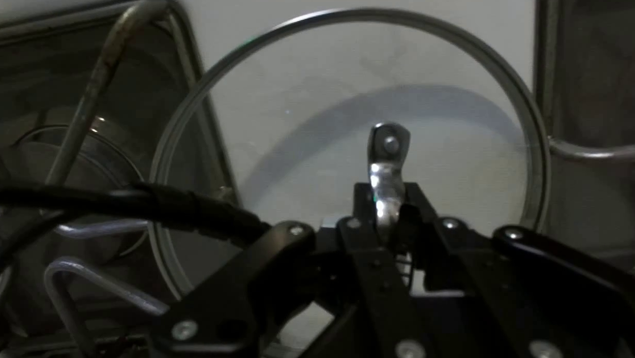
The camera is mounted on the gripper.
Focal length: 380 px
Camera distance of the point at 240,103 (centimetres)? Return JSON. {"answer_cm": 20.8}
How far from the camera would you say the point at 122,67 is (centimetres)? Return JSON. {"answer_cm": 21.7}
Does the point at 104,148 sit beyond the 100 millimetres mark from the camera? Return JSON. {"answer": true}
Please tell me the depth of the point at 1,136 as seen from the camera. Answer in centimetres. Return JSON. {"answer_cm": 23.8}
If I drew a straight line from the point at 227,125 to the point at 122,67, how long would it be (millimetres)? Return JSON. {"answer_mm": 69}
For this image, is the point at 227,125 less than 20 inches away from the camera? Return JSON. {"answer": true}
